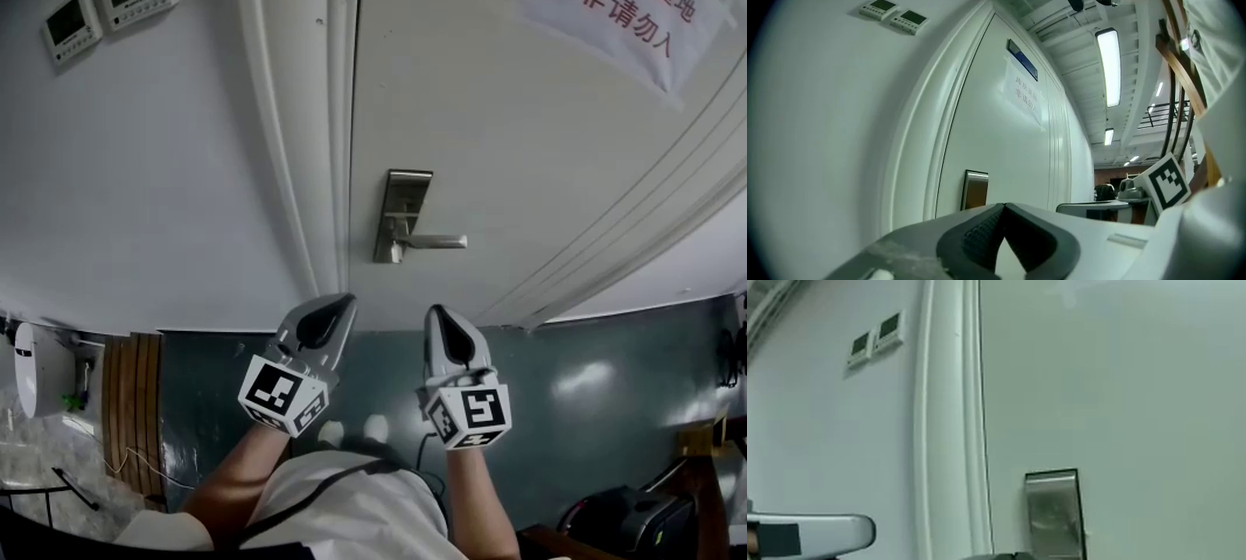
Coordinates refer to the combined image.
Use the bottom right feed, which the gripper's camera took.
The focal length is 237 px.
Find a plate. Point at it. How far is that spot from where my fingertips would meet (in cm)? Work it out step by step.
Where the fingertips would meet: pixel (999, 551), depth ≈ 10.7 cm
Plate: pixel (1054, 513), depth ≈ 28.2 cm
Ahead = object depth - fingertip depth = 28.2 - 10.7 = 17.5 cm
Right of the fingertips ≈ 5.6 cm
Down from the fingertips ≈ 3.7 cm
Total distance = √(ahead² + right² + down²) = √(17.5² + 5.6² + 3.7²) = 18.7 cm
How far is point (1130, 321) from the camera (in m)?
0.29
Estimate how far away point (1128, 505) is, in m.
0.26
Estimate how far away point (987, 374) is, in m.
0.36
